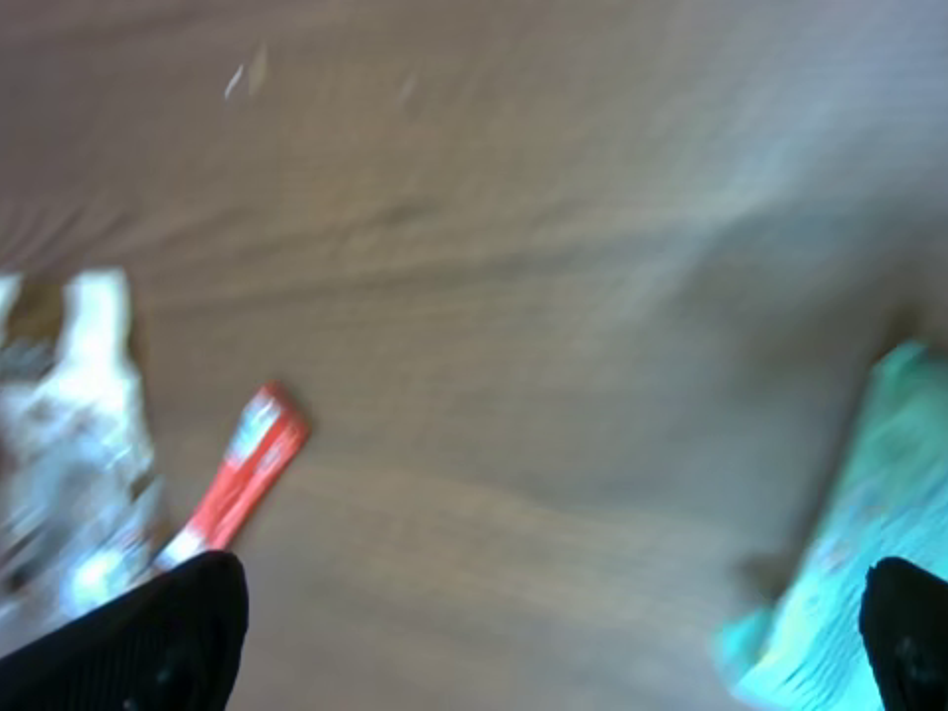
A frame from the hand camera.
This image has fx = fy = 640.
The orange packet at (273, 431), relative to the gripper: left side or right side? Tell me briefly. Left, that's it.
Along the gripper's axis, how far is the orange packet at (273, 431) ahead of the jaws? Tell me briefly. About 0.198 m, forward only.
